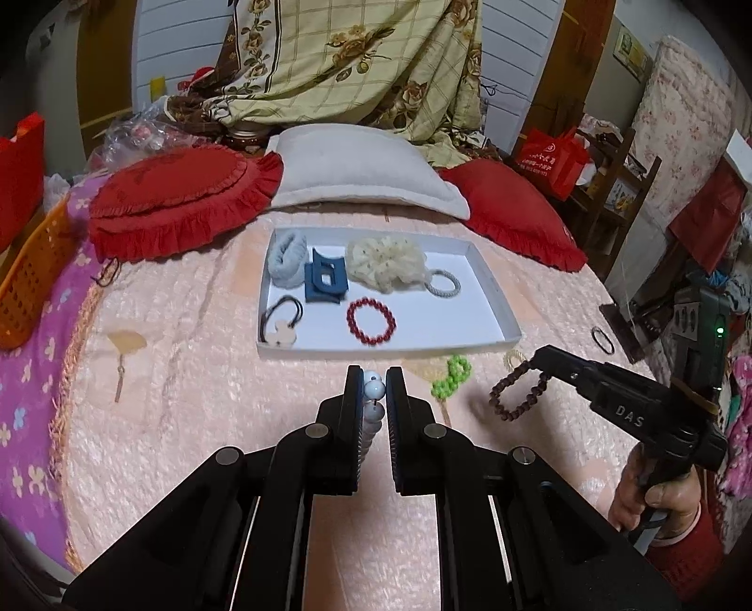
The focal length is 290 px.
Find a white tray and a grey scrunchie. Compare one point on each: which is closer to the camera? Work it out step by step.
White tray: at (493, 294), depth ≈ 42.5 cm
Grey scrunchie: at (285, 262), depth ≈ 34.7 cm
Comparison: 34.7 < 42.5
Closer: grey scrunchie
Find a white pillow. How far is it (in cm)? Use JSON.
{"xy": [366, 169], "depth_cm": 47.7}
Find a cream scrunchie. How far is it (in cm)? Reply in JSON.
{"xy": [387, 263], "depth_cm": 38.1}
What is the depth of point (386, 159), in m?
0.493
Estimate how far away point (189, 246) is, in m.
0.361
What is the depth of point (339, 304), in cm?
36.8
